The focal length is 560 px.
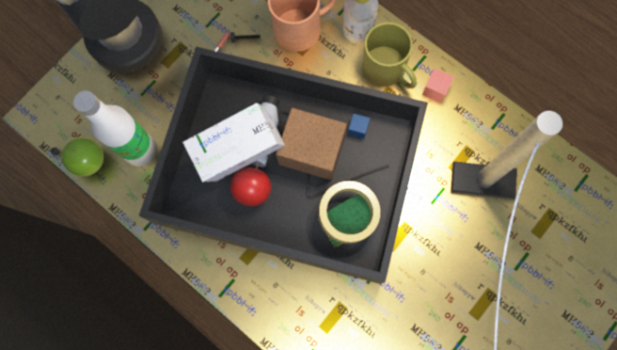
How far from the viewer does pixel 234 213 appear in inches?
37.77

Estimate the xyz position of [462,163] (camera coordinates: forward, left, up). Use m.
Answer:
(0.954, -0.262, 0.020)

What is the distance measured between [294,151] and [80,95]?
1.072ft

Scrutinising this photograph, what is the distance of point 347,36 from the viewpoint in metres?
1.023

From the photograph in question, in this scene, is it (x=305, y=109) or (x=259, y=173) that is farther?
(x=305, y=109)

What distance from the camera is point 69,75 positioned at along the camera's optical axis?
1.035m

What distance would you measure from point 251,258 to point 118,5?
451 millimetres

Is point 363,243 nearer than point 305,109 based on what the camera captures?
Yes

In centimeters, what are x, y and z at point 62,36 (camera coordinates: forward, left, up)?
(184.3, 79.6, 44.9)

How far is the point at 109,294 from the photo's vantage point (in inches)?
48.11

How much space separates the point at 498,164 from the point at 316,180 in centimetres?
30.2

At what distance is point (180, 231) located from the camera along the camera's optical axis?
0.958m

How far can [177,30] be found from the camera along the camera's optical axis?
105.0 cm

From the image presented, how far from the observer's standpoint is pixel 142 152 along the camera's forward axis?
94.2 cm

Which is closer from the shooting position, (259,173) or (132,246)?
(259,173)

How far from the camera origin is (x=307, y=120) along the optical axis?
921mm

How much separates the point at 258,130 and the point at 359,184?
190mm

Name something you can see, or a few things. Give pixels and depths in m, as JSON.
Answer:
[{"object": "block", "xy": [437, 86], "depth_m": 0.965}, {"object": "box", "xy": [311, 143], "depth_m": 0.912}, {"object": "mug", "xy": [387, 51], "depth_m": 1.020}]
